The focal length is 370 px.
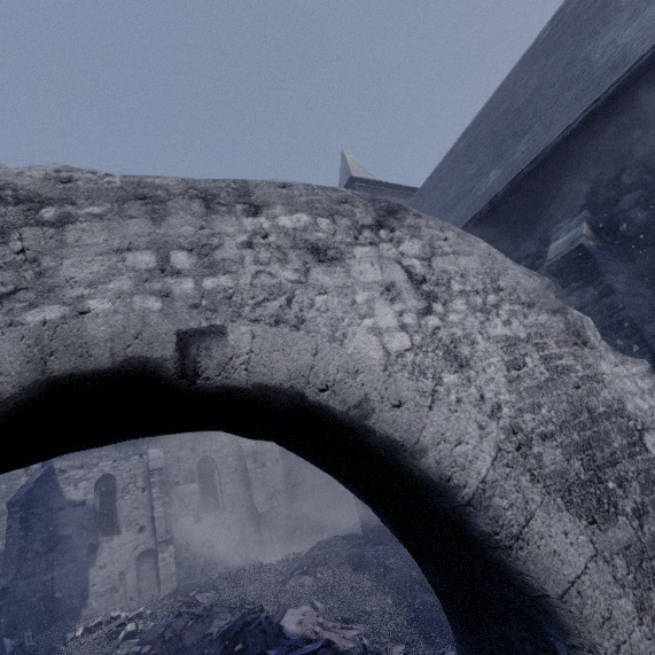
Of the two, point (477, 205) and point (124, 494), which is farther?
point (124, 494)

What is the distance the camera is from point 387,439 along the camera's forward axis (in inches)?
52.2

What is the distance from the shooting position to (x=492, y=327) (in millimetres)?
1714

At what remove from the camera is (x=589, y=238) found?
6294 mm

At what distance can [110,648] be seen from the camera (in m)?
9.22

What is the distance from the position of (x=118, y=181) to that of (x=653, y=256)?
7802 mm

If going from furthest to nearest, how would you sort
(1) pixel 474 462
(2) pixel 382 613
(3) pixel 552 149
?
(3) pixel 552 149, (2) pixel 382 613, (1) pixel 474 462

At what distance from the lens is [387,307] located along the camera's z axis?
159 centimetres

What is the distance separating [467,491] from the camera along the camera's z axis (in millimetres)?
1314

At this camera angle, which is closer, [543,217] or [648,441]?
[648,441]

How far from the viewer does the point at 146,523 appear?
15.8 meters

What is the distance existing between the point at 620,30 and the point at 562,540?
9.95m

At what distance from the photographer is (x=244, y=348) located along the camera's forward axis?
129 cm

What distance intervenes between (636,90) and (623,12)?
2652 millimetres

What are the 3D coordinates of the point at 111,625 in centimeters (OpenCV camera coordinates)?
(-606, 836, 991)

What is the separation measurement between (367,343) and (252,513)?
61.0 feet

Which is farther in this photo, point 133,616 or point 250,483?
point 250,483

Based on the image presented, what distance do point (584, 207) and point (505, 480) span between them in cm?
740

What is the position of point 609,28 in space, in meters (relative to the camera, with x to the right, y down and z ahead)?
(5.66, -6.02, 7.74)

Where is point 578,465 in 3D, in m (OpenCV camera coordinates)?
(0.98, 0.54, 1.48)

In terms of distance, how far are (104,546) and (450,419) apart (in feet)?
61.8

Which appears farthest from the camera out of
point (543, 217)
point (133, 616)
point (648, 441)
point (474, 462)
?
point (133, 616)

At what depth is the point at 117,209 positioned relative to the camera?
1.41 m
